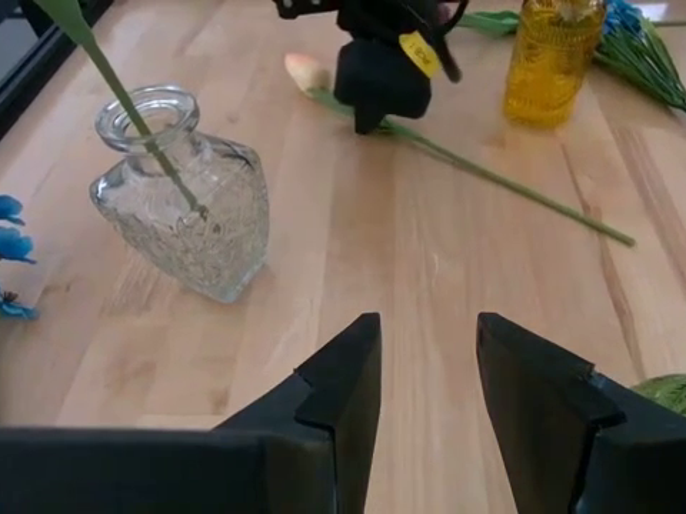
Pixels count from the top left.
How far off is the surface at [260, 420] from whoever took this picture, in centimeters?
6.1
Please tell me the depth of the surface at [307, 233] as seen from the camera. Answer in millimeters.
339
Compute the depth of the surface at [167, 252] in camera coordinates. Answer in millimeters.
254
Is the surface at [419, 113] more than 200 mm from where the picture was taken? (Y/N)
Y
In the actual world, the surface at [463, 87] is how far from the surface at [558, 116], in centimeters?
9.6
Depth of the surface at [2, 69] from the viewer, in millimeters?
2236
